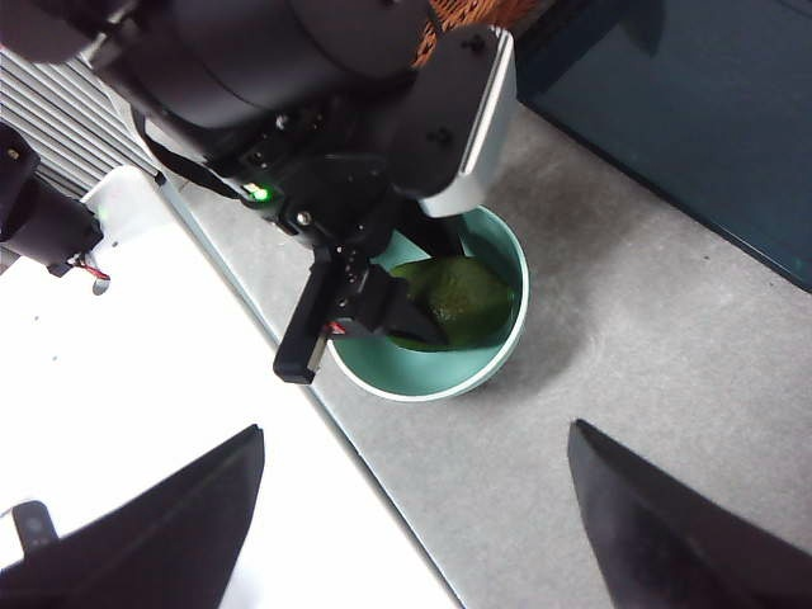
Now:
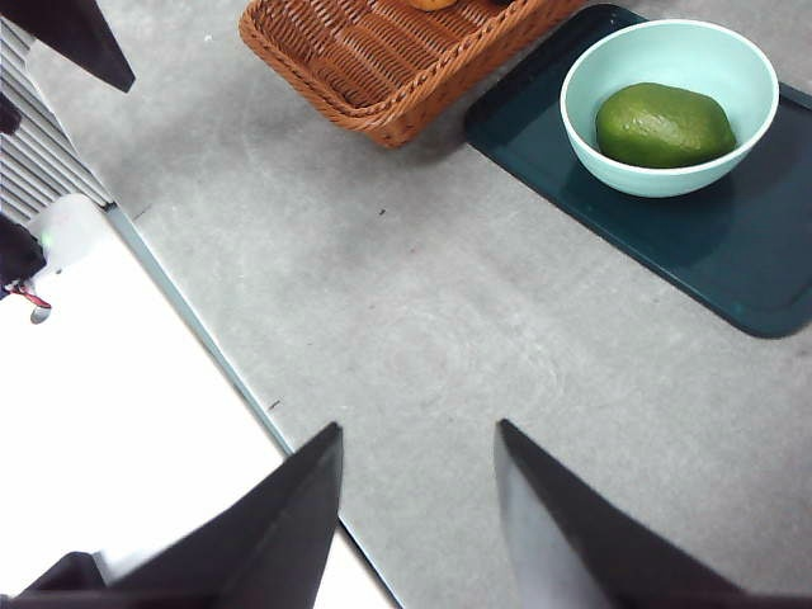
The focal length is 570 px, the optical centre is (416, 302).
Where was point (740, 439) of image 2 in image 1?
[794, 407]
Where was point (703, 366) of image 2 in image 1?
[756, 328]
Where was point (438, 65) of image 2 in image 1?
[468, 7]
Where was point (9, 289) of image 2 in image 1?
[71, 263]
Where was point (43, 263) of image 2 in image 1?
[101, 236]
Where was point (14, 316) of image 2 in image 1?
[76, 286]
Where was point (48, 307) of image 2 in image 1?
[108, 279]
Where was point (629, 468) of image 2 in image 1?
[671, 437]
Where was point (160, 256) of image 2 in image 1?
[205, 226]
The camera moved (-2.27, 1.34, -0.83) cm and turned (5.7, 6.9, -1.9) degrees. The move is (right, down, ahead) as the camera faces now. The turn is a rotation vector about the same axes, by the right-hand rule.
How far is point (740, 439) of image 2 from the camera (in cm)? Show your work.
In image 1: (794, 407)
Lens distortion: small
Without the rotation = (794, 407) rotated by (-5.7, -6.9, 1.9) degrees = (705, 469)
Disparity in x = 705 − 740 = -35 px
Pixels from centre = 705 − 416 = 289 px
Depth = (focal length × move right − pixels from centre × move ahead) ÷ disparity = (570 × (-2.27) − 289 × (-0.83)) ÷ (-35) = (-1293.9 − (-239.87)) ÷ (-35) = -1054.03 ÷ (-35) = 30.1 cm
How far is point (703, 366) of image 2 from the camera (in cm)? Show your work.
In image 1: (756, 328)
Lens distortion: small
Without the rotation = (756, 328) rotated by (-5.7, -6.9, 1.9) degrees = (670, 392)
Disparity in x = 670 − 703 = -33 px
Pixels from centre = 670 − 416 = 254 px
Depth = (focal length × move right − pixels from centre × move ahead) ÷ disparity = (570 × (-2.27) − 254 × (-0.83)) ÷ (-33) = (-1293.9 − (-210.82)) ÷ (-33) = -1083.08 ÷ (-33) = 32.8 cm
